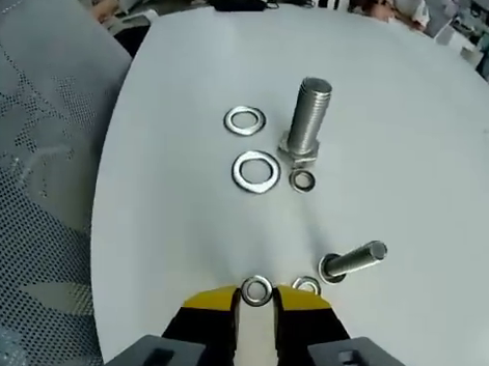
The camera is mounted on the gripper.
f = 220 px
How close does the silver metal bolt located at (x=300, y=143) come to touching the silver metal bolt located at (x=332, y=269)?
Approx. 66 mm.
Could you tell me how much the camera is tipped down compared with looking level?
Approx. 61 deg.
